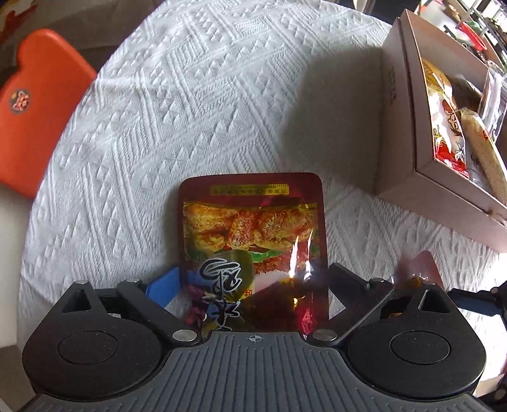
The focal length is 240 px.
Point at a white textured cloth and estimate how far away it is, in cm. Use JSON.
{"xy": [215, 86], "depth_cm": 18.3}
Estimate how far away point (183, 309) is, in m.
0.138
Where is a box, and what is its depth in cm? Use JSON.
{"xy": [412, 181], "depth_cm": 12.0}
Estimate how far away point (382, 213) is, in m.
0.162
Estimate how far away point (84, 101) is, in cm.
18.3
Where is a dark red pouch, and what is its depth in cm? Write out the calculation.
Position in the image: (252, 234)
Edges: (180, 256), (326, 253)
Span in pixels = sqrt((326 - 180)**2 + (256 - 253)**2) = 146 px
Physical span ~ 9.0 cm
Distance from the camera = focal length * physical span / span in pixels = 240 * 9.0 / 146 = 14.8 cm
